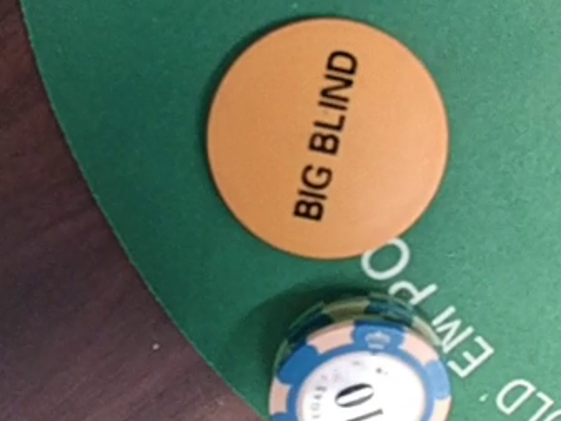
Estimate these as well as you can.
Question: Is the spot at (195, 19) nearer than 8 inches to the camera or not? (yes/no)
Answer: Yes.

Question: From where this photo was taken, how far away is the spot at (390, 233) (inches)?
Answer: About 4.5 inches.

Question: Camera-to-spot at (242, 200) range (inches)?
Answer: About 4.5 inches.

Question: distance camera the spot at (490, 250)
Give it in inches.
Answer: About 4.7 inches.

